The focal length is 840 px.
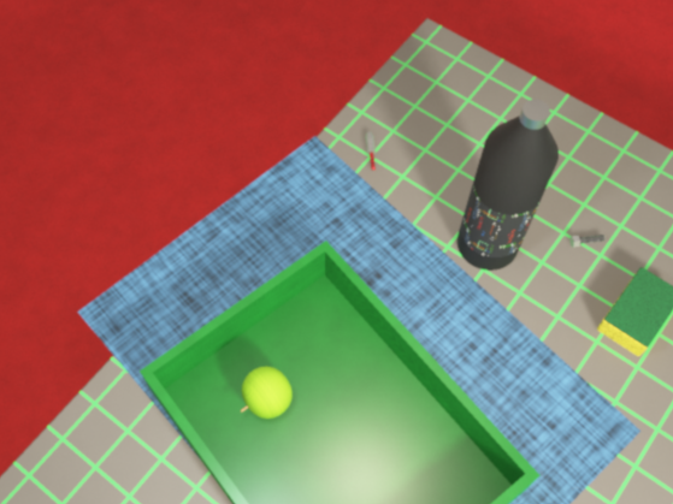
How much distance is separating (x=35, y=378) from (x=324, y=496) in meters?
1.225

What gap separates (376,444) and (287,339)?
0.185m

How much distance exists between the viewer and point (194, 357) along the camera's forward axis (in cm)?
109.6

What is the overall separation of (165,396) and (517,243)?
1.661 feet

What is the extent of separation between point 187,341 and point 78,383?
1083 mm

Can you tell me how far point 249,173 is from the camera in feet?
7.610

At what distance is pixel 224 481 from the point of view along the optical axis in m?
0.980

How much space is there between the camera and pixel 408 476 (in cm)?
105.8

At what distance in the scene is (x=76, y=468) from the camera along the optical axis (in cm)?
105.8

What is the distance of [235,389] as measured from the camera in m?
1.108

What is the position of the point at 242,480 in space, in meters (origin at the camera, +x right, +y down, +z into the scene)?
(-0.118, 0.288, 1.052)

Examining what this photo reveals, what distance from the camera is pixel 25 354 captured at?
206.1cm

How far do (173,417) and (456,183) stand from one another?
0.548 m

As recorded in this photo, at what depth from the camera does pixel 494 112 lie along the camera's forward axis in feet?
4.363

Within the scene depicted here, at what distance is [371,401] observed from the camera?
1104mm

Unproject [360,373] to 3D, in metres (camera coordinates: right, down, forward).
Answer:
(0.032, 0.162, 1.121)

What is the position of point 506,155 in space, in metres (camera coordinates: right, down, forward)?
(0.197, -0.112, 0.986)
